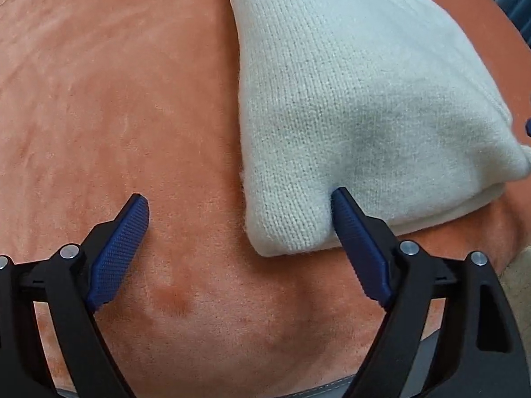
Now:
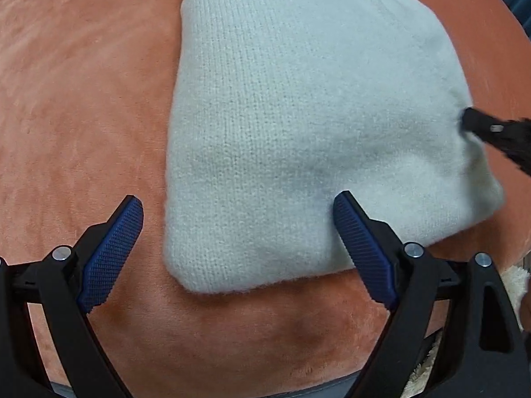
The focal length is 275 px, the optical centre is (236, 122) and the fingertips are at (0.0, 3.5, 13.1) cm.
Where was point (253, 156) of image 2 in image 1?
[337, 105]
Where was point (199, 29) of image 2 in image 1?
[260, 7]
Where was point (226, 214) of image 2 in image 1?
[320, 166]
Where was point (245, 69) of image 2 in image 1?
[314, 32]
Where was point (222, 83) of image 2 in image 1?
[294, 47]
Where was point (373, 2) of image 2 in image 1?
out of view
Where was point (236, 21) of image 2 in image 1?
out of view
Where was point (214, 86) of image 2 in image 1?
[287, 51]
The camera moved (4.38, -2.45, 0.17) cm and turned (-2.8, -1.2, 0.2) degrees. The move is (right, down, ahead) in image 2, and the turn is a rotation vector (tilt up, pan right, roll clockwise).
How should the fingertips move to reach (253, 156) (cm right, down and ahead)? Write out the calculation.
Match in image 1: (337, 105)
Lens distortion: small
With the camera's turn undone = (337, 105) rotated by (2.8, 1.2, -0.2) degrees = (344, 91)
Parallax in x = 344 - 253 = 91 px
Pixels from centre = 344 - 236 = 108 px
Depth = (focal length * move right - pixels from centre * move ahead) / parallax = (275 * 4.38 - 108 * 0.17) / 91 = (1204.5 - 18.36) / 91 = 1186.14 / 91 = 13.0 cm
Right of the camera = (x - centre x) * depth / focal length = (253 - 236) * 13.0 / 275 = 0.8 cm
Down from the camera = (y - centre y) * depth / focal length = (156 - 122) * 13.0 / 275 = 1.6 cm
Offset = (right, down, depth) - fingertips = (0.8, 1.6, 13.0) - (0.0, 3.5, 13.1) = (0.8, -1.9, -0.1) cm
Between the fingers? no
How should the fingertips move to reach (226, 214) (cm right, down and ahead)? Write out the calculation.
Match in image 1: (320, 166)
Lens distortion: small
With the camera's turn undone = (320, 166) rotated by (2.8, 1.2, -0.2) degrees = (326, 152)
Parallax in x = 326 - 226 = 100 px
Pixels from centre = 326 - 236 = 90 px
Depth = (focal length * move right - pixels from centre * move ahead) / parallax = (275 * 4.38 - 90 * 0.17) / 100 = (1204.5 - 15.3) / 100 = 1189.2 / 100 = 11.9 cm
Right of the camera: about -0.5 cm
Down from the camera: about 4.1 cm
Offset = (right, down, depth) - fingertips = (-0.5, 4.1, 11.9) - (0.0, 3.5, 13.1) = (-0.5, 0.6, -1.2) cm
Between the fingers? yes
